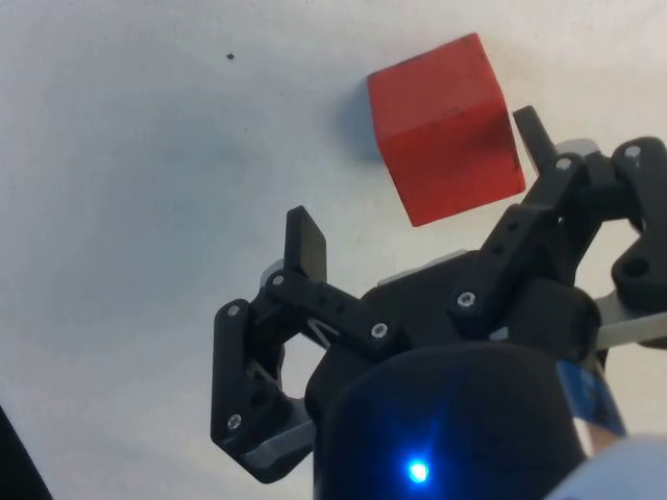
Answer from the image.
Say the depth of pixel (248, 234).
13.3 inches
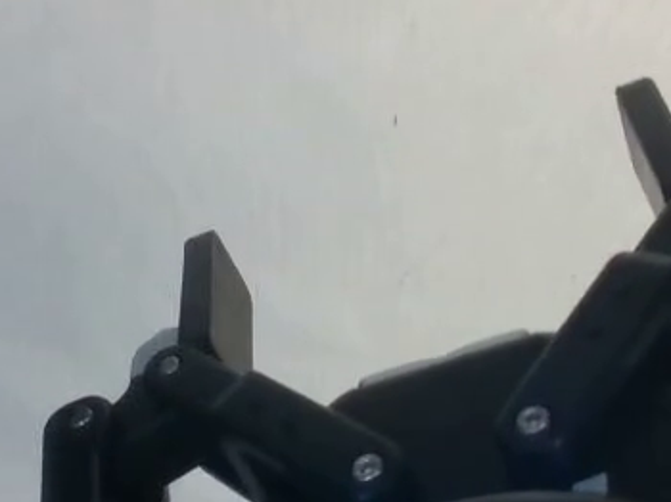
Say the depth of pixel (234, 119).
20.3 inches
